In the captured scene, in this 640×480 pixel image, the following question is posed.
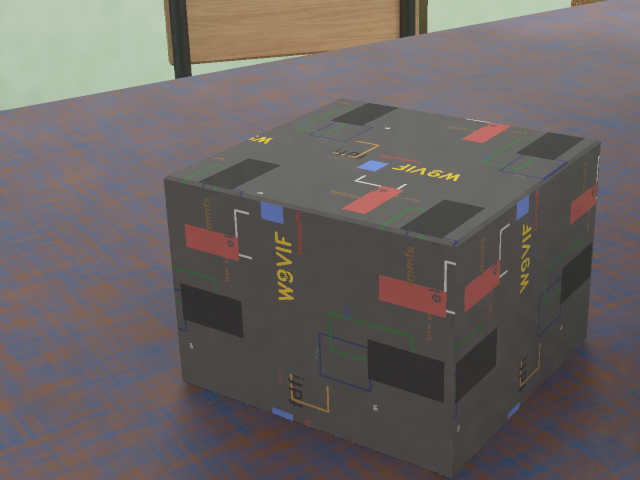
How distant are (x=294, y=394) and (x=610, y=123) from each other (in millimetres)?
283

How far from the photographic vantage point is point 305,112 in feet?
1.772

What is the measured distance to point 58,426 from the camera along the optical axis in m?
0.288

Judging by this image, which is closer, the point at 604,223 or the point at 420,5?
the point at 604,223

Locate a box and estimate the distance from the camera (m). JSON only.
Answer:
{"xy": [385, 273], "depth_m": 0.251}

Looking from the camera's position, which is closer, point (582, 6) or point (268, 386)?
point (268, 386)

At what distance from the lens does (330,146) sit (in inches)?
11.77

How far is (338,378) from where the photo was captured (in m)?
0.271

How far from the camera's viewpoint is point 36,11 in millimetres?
3477

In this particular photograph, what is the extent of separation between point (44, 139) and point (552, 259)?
301 millimetres

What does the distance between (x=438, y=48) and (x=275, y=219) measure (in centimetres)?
40.9

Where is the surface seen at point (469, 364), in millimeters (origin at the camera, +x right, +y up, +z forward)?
(35, -29, 255)

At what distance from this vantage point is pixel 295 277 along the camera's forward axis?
267 mm

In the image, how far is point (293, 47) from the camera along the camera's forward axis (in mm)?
1812

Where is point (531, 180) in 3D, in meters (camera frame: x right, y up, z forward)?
(0.052, 0.015, 0.270)

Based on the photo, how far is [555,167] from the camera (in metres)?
0.278

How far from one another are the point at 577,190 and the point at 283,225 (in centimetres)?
8.2

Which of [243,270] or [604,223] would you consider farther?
[604,223]
